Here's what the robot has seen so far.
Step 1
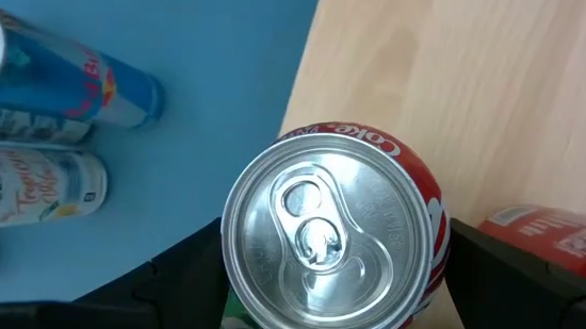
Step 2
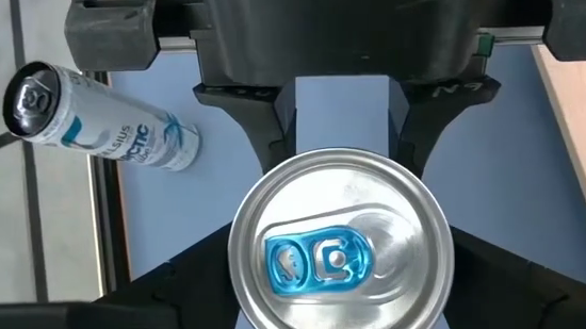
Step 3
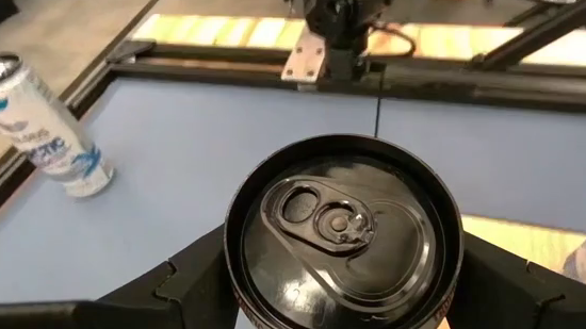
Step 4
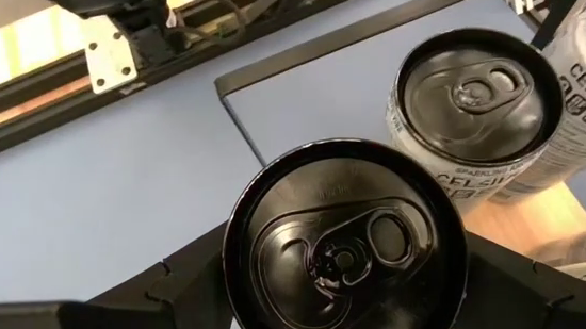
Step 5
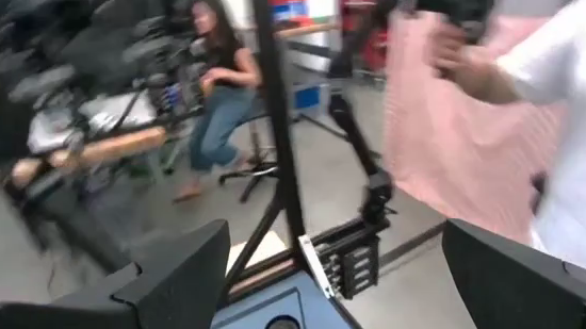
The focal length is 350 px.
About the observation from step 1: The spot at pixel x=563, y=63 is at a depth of nineteen centimetres.
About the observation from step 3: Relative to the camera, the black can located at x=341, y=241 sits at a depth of eight centimetres.
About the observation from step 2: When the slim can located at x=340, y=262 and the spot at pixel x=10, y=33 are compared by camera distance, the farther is the spot at pixel x=10, y=33.
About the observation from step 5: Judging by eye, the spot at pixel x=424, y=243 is two hundred centimetres from the camera.
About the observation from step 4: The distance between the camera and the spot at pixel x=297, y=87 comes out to thirty-seven centimetres.
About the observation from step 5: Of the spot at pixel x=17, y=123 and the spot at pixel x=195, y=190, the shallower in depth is the spot at pixel x=17, y=123.
